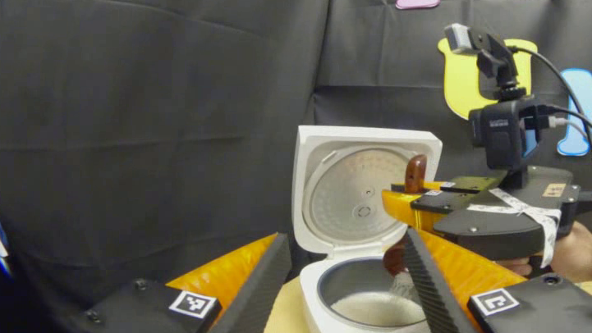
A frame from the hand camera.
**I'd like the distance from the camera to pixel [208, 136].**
31.5in

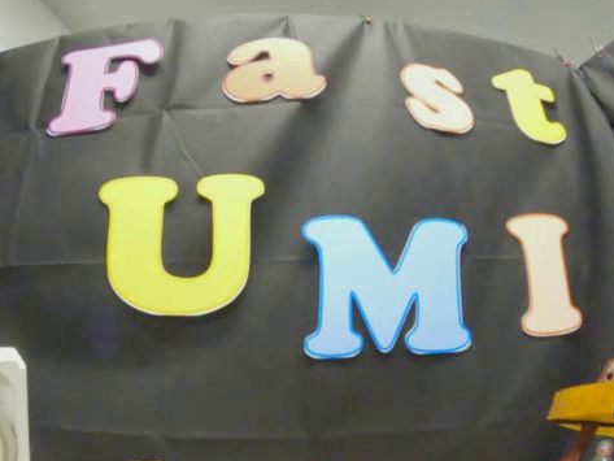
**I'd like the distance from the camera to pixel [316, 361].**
31.5in

